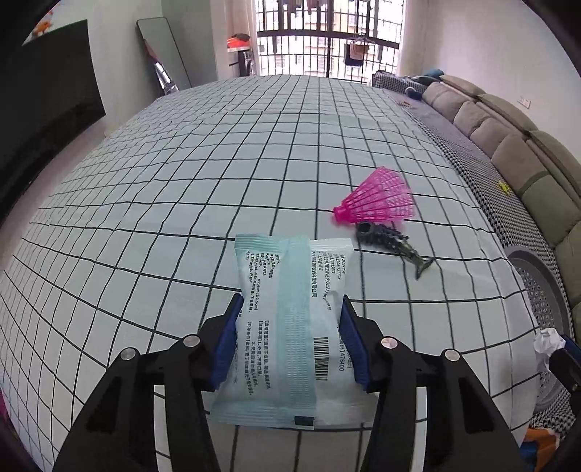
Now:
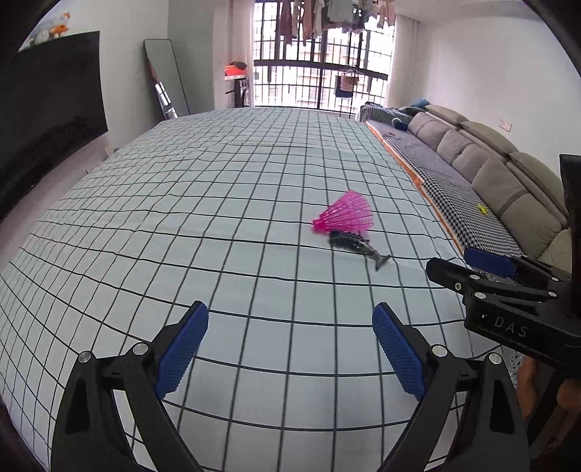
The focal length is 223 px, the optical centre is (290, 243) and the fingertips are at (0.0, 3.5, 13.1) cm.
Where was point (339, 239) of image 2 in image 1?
[370, 235]
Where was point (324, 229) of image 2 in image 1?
[349, 220]
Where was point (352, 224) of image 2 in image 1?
[387, 214]
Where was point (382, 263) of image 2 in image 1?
[424, 269]
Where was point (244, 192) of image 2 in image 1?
[245, 170]
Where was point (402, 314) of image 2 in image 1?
[446, 340]
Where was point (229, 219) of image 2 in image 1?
[224, 207]
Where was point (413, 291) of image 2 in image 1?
[459, 306]
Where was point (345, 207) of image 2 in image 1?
[377, 189]
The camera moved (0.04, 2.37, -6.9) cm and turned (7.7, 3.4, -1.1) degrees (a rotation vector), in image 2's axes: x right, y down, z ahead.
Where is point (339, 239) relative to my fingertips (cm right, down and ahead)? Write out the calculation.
In image 1: (370, 235)
Lens distortion: small
Corrected for the turn = (370, 235) rotated by (-7.7, -3.4, 1.1) degrees = (356, 266)
Disparity in y = 266 - 239 = 27 px
Pixels from centre = 266 - 243 = 23 px
Depth = (focal length * move down - pixels from centre * move ahead) / disparity = (223 * 2.37 - 23 * (-6.9)) / 27 = (528.51 - (-158.7)) / 27 = 687.21 / 27 = 25.5 cm
Right of the camera = (x - centre x) * depth / focal length = (339 - 290) * 25.5 / 223 = 5.6 cm
Down from the camera = (y - centre y) * depth / focal length = (239 - 243) * 25.5 / 223 = -0.5 cm
Offset = (right, down, depth) - fingertips = (5.6, -0.5, 25.5) - (0.0, 3.5, 13.1) = (5.6, -4.0, 12.4) cm
Between the fingers? no
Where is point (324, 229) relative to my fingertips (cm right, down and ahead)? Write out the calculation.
In image 1: (349, 220)
Lens distortion: small
Corrected for the turn = (349, 220) rotated by (-7.7, -3.4, 1.1) degrees = (335, 251)
Disparity in y = 251 - 229 = 22 px
Pixels from centre = 251 - 243 = 8 px
Depth = (focal length * move down - pixels from centre * move ahead) / disparity = (223 * 2.37 - 8 * (-6.9)) / 22 = (528.51 - (-55.2)) / 22 = 583.71 / 22 = 26.5 cm
Right of the camera = (x - centre x) * depth / focal length = (324 - 290) * 26.5 / 223 = 4.0 cm
Down from the camera = (y - centre y) * depth / focal length = (229 - 243) * 26.5 / 223 = -1.7 cm
Offset = (right, down, depth) - fingertips = (4.0, -1.7, 26.5) - (0.0, 3.5, 13.1) = (4.0, -5.2, 13.4) cm
Between the fingers? no
